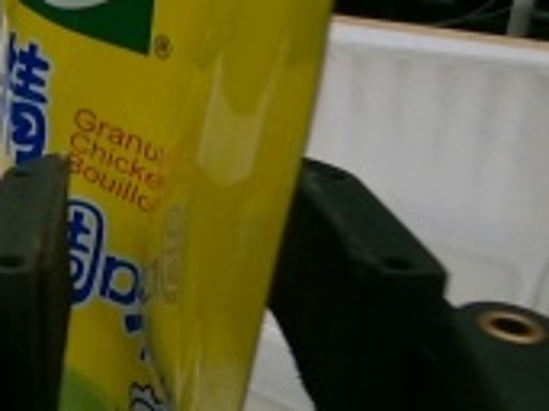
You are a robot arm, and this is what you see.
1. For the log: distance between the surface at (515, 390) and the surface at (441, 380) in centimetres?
My estimate is 1.1 cm.
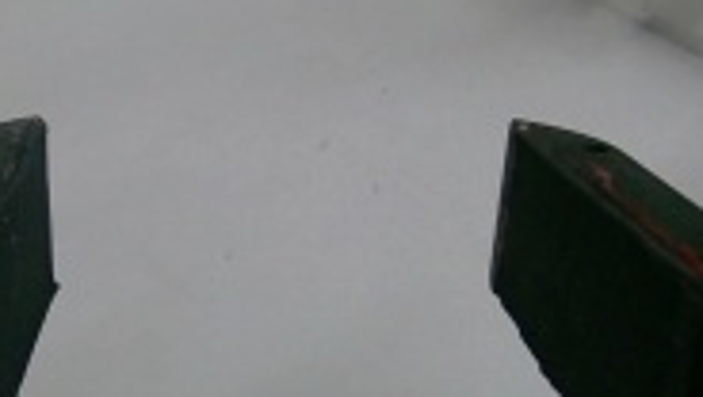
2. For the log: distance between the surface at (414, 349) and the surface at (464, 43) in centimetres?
My estimate is 13.5 cm.
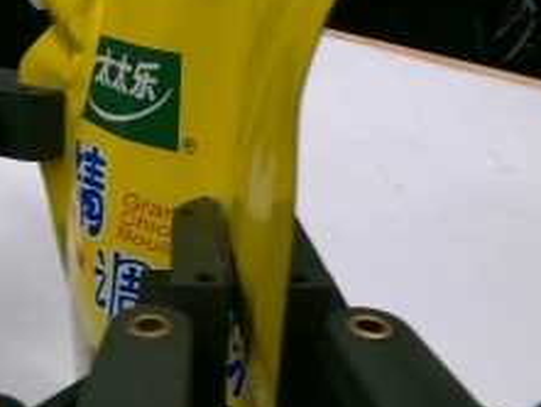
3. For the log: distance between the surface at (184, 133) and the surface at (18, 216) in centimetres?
My estimate is 26.1 cm.
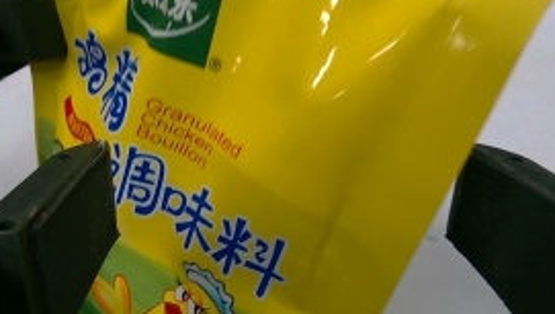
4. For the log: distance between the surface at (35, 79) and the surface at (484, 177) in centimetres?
My estimate is 14.6 cm.
